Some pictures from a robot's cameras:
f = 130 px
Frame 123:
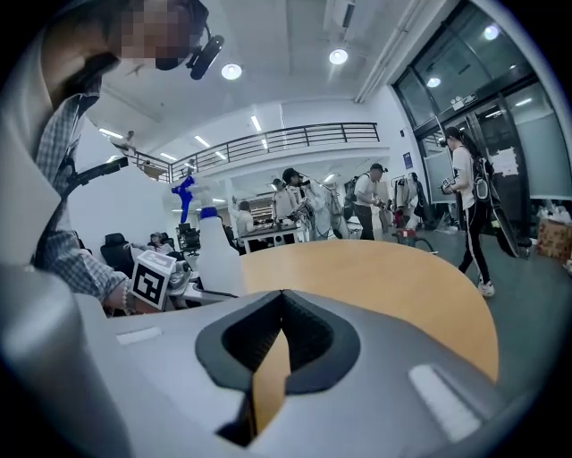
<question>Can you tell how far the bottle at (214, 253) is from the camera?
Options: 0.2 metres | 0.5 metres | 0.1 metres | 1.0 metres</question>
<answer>0.2 metres</answer>
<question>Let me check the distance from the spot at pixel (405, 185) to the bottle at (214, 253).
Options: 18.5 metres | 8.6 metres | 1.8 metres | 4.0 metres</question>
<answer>4.0 metres</answer>
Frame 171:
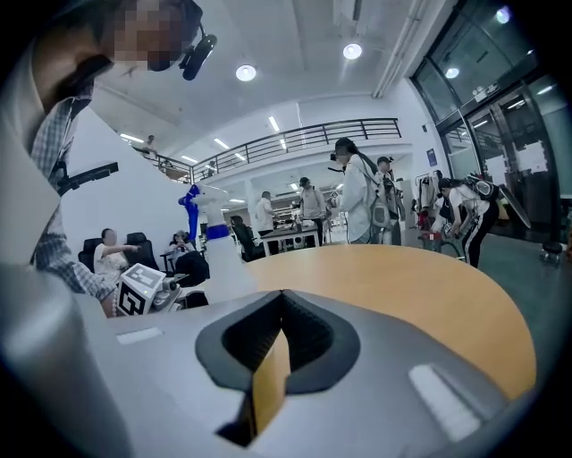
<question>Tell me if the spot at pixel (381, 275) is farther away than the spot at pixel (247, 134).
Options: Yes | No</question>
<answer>No</answer>
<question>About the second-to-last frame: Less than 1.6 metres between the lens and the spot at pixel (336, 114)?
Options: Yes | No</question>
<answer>No</answer>
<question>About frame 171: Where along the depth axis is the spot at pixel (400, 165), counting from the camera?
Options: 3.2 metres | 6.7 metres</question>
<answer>3.2 metres</answer>
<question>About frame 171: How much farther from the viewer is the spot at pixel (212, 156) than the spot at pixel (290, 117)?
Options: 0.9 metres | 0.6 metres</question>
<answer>0.9 metres</answer>
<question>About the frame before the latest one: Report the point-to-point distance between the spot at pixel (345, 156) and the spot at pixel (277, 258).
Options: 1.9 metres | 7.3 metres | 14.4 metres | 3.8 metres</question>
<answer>3.8 metres</answer>
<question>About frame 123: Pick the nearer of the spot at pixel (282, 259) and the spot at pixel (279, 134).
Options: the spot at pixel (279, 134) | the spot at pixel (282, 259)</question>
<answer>the spot at pixel (282, 259)</answer>
